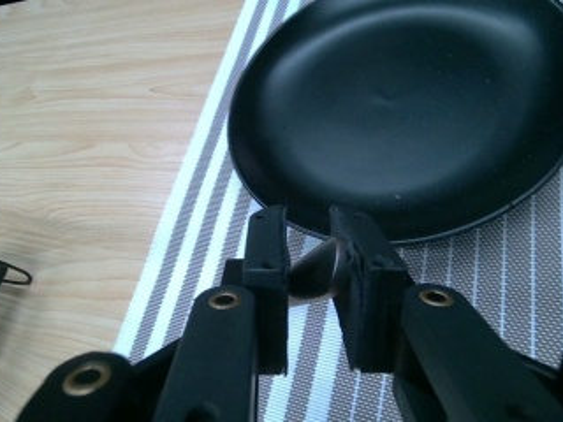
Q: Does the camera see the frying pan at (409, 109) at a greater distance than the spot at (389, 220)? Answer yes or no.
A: Yes.
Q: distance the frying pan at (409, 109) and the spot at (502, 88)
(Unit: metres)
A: Around 0.054m.
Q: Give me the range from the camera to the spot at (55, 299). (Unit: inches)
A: Around 11.4in.
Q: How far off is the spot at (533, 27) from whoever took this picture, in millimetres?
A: Around 230mm.
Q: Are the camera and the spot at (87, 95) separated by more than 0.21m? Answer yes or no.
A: Yes.
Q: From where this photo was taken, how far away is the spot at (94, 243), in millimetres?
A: Around 301mm.
